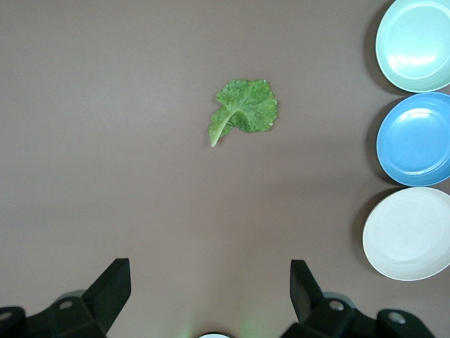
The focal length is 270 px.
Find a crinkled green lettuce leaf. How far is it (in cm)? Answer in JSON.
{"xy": [247, 109], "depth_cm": 57.1}
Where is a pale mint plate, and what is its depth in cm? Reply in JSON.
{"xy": [413, 35], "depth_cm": 53.7}
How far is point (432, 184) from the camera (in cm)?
58.1
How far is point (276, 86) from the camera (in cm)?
57.6
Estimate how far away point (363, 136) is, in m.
0.591
